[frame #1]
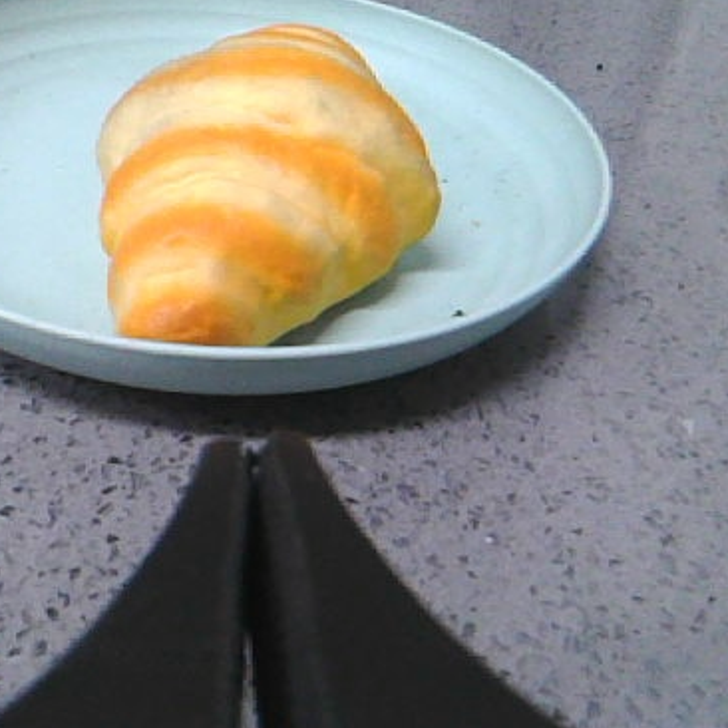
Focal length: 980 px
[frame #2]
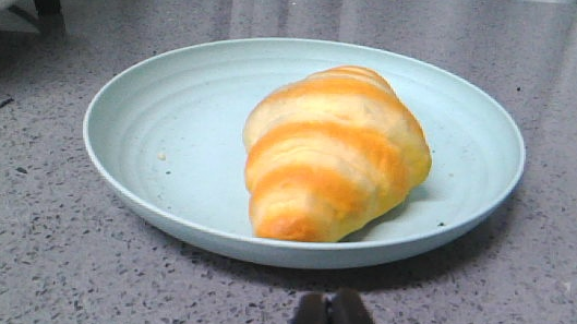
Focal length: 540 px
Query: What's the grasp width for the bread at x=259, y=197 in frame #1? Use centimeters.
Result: 7.8
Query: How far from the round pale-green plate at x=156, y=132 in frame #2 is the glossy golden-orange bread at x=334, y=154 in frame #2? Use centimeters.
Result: 11.1
